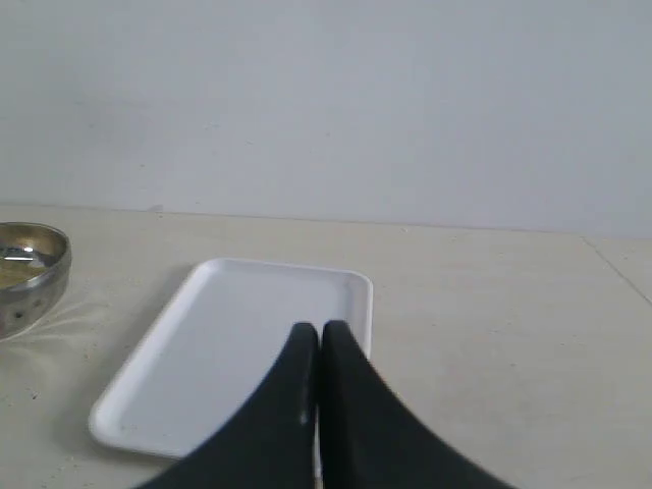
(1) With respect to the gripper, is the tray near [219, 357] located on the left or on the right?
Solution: Left.
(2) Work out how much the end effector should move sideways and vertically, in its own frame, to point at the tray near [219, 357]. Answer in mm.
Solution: Left by 87 millimeters, then down by 190 millimeters.
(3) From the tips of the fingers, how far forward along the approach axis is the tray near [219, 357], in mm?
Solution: 269 millimeters.
